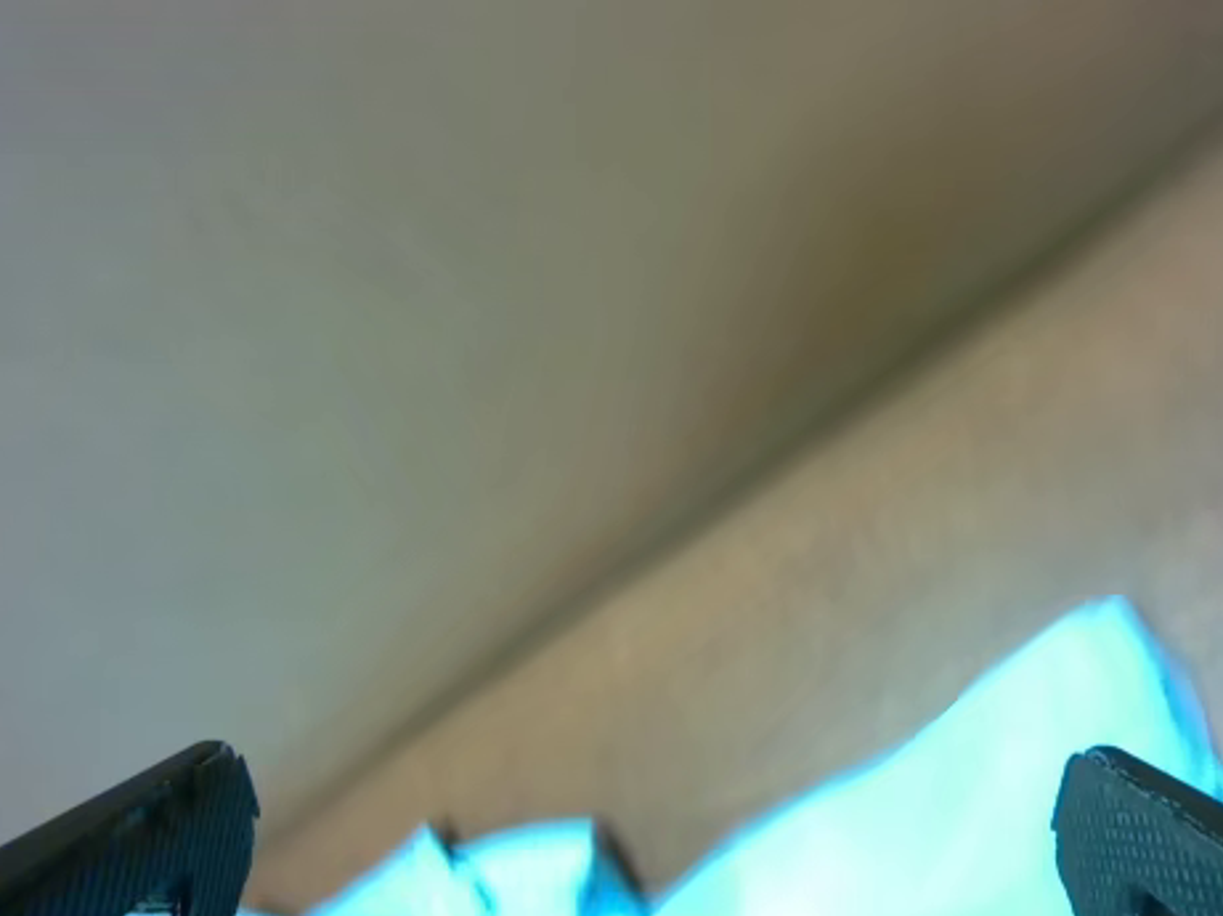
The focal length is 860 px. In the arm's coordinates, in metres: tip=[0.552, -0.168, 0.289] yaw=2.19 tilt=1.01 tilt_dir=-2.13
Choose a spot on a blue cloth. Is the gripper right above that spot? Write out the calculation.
Blue cloth: at (900, 864)
Going straight down, the gripper lands at: (1073, 877)
Offset right in the picture ≈ -0.065 m
Offset up in the picture ≈ 0.007 m
Picture right, in the arm's axes = (cos(yaw), sin(yaw)) = (cos(2.19), sin(2.19)) = (-0.580, 0.814)
Picture up, in the arm's axes = (-sin(yaw), cos(yaw)) = (-0.814, -0.580)
Move = offset right × picture right + offset up × picture up = -0.065 × (-0.580, 0.814) + 0.007 × (-0.814, -0.580) = (0.032, -0.057) m
Target = tip + move = (0.552, -0.168) + (0.032, -0.057) = (0.584, -0.225) m
Distance to move = √(0.032² + (-0.057)²) = 0.065 m
Lined up (within 0.02 m)? 0.065 ≥ 0.02, so no
